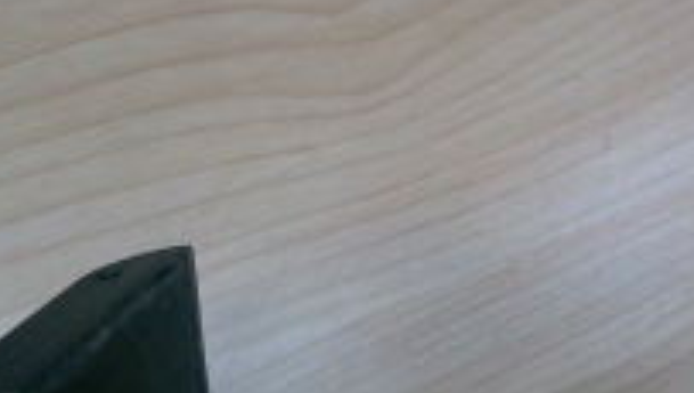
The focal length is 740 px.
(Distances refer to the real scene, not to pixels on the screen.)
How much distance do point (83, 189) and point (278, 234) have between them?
0.125ft

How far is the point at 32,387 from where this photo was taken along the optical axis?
0.217 ft

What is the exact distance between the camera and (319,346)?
12.5 cm

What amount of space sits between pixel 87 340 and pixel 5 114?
100 millimetres

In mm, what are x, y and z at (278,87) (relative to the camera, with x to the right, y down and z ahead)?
(-13, -22, 160)

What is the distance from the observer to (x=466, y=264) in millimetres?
132

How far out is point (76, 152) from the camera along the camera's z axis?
153mm

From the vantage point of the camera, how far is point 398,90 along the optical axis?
0.158 m

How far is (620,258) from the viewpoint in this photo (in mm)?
130

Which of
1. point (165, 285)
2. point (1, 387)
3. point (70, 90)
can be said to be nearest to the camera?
point (1, 387)

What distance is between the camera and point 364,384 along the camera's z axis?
120mm

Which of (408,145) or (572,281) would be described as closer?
(572,281)

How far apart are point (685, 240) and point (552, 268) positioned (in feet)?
0.087

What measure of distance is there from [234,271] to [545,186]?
60 millimetres

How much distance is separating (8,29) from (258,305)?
9.0 cm

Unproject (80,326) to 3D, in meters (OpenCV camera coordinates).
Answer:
(-0.026, 0.013, 0.076)

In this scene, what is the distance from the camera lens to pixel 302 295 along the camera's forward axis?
0.131m

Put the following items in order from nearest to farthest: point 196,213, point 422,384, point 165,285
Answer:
point 165,285 < point 422,384 < point 196,213

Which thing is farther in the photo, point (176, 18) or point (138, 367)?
point (176, 18)

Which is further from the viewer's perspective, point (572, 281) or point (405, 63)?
point (405, 63)

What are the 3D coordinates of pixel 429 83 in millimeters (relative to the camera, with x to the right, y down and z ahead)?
(18, -24, 159)

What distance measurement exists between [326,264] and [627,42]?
0.283 feet

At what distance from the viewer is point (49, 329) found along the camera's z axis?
77 millimetres
